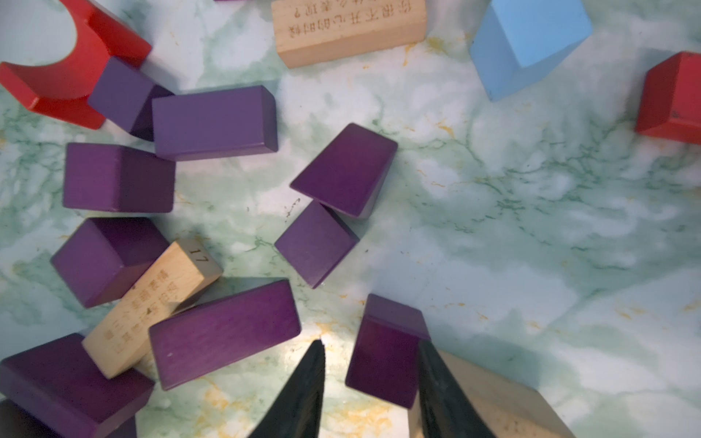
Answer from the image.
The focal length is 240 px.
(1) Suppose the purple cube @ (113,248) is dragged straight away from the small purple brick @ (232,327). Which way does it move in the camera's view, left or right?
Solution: Left
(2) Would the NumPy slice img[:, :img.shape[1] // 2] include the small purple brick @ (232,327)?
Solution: Yes
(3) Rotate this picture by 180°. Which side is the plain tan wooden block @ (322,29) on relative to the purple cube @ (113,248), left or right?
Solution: Left
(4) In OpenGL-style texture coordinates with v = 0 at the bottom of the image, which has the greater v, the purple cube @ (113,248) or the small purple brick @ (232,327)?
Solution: The purple cube
